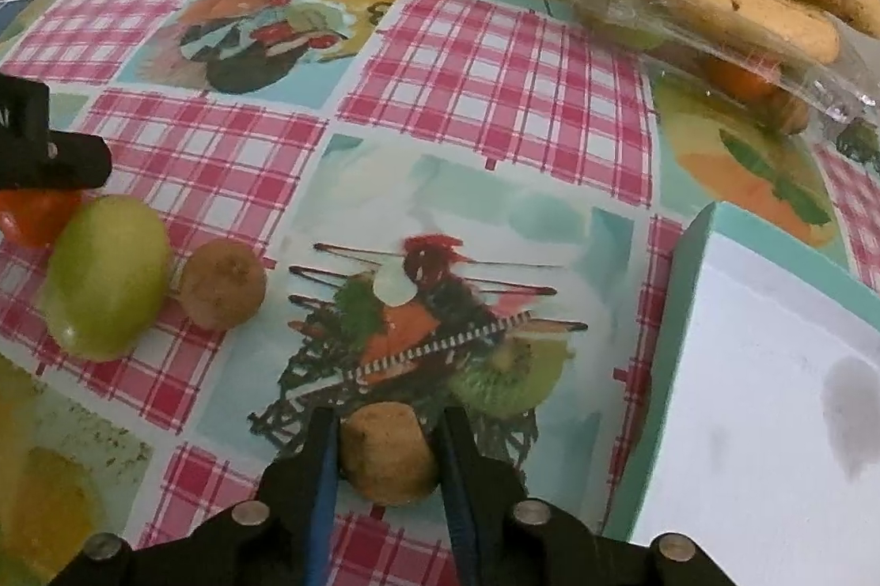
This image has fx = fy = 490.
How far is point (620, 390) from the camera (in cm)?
13.8
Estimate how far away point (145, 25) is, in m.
0.218
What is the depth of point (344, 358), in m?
0.144
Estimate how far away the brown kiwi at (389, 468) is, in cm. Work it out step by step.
Physical size: about 2.5 cm
Edges: (374, 403), (398, 506)
Size in the image = sqrt((398 - 374)^2 + (506 - 403)^2) = 106 px
Distance from the camera = focal length * physical size / size in the image = 490 * 2.5 / 106 = 11.6 cm
